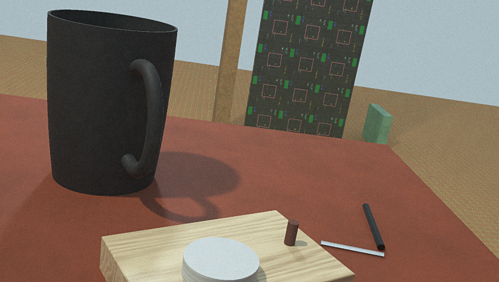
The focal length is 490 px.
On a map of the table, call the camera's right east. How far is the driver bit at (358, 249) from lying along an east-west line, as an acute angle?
approx. 7 degrees

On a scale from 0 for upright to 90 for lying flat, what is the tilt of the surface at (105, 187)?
approx. 6 degrees

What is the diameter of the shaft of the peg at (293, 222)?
approx. 0.3 inches

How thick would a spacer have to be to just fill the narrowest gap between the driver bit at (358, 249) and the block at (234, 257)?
approx. 1.1 inches

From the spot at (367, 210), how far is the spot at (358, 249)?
approx. 2.5 inches

